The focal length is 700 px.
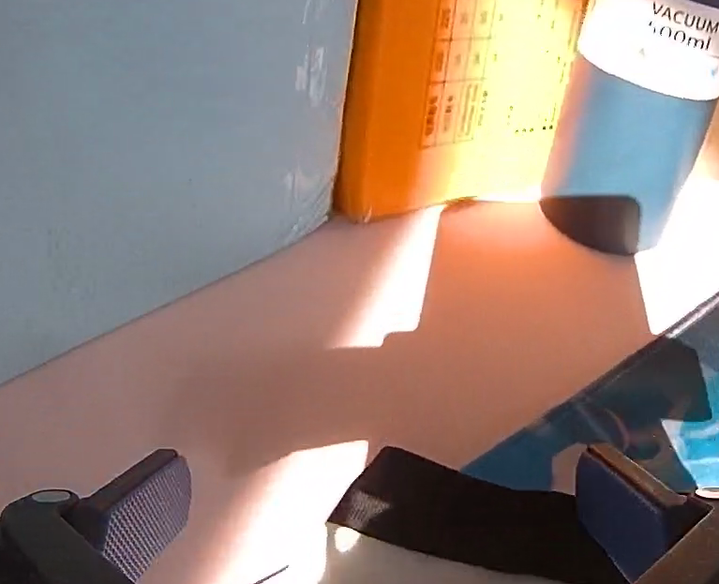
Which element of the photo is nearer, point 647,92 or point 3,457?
point 3,457

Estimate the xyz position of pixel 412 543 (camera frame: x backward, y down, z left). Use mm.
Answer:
(-168, 63, -13)

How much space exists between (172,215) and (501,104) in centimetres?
14.9

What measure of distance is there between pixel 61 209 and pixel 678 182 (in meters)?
0.239

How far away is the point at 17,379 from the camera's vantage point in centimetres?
19.8

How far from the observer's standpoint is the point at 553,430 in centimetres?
20.3

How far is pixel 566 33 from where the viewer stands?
28.1 centimetres

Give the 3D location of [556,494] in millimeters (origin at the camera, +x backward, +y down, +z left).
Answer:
(-183, 56, -54)

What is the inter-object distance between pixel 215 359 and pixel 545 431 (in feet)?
0.339

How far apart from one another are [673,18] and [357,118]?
4.93 inches

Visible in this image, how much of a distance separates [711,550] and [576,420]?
0.127 metres

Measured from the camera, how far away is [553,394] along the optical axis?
0.216 metres

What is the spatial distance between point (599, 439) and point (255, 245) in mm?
137

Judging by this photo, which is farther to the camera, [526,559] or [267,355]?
[267,355]

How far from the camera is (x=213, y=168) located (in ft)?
0.714

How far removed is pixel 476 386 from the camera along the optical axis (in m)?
0.217

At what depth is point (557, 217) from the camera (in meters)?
0.297

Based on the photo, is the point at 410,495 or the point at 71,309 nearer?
the point at 410,495

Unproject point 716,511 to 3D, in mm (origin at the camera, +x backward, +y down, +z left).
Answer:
(-93, 33, -53)

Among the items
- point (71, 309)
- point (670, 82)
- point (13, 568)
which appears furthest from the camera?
point (670, 82)

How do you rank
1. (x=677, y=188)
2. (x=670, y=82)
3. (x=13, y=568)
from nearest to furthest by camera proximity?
(x=13, y=568) → (x=670, y=82) → (x=677, y=188)

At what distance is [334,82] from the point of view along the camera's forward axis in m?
0.238

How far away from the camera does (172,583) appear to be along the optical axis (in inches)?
6.01
